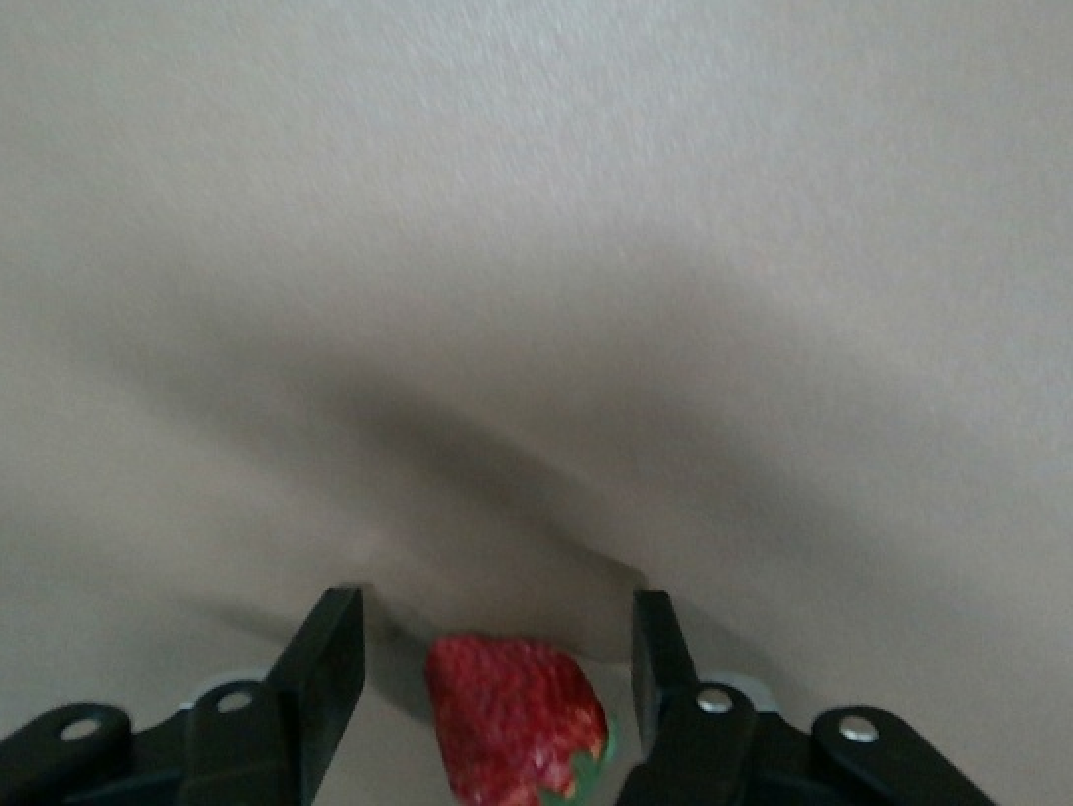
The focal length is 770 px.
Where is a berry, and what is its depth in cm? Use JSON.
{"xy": [512, 721], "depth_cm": 14.3}
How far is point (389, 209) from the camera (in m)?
0.140
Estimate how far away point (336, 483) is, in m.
0.149
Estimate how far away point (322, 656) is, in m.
0.132
